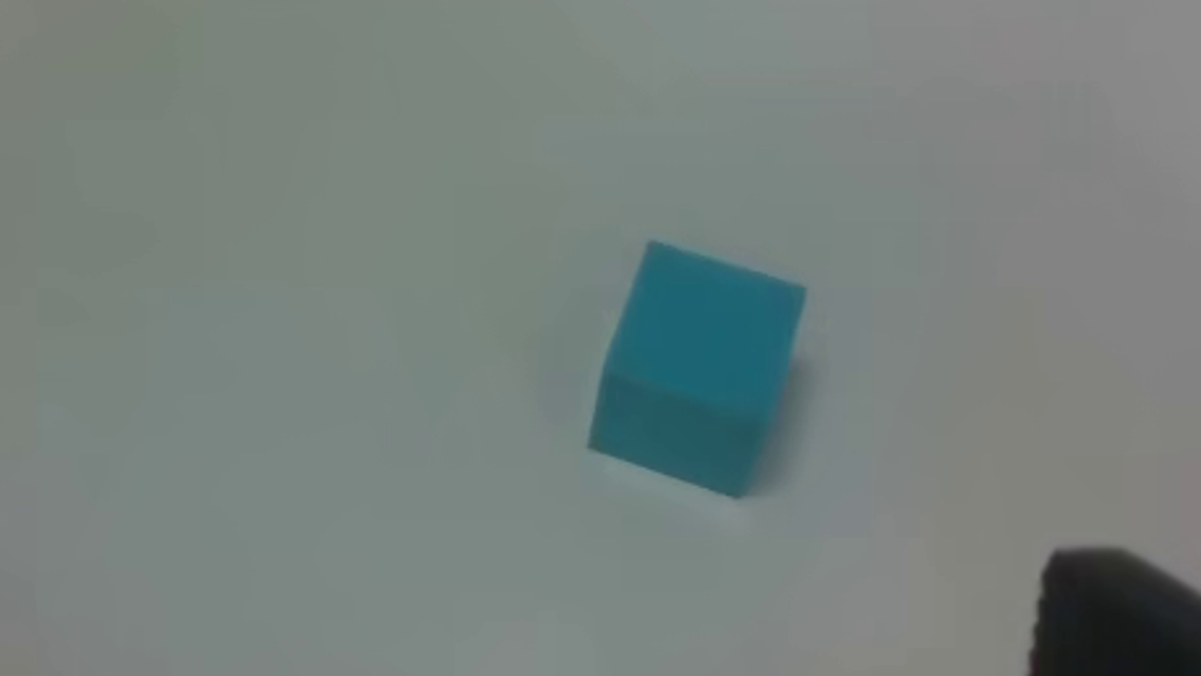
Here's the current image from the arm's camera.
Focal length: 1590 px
Looking at the picture, what's the actual width of the blue cube at 695,361 in cm? Reply in plain English.
Answer:
Edge to edge, the blue cube at 695,361 spans 4.4 cm.
What's the depth of the blue cube at 695,361 in this frame in cm? Reply in plain English.
Answer:
The range from the camera to the blue cube at 695,361 is 39.9 cm.
